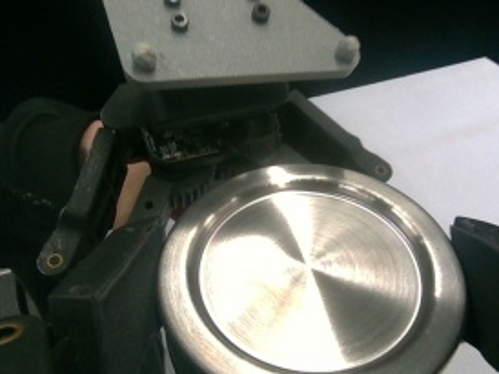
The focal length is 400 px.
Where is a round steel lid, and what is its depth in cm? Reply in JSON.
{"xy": [312, 283], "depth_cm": 8.1}
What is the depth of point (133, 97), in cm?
14.1
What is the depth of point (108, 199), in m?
0.141
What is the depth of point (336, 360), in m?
0.071
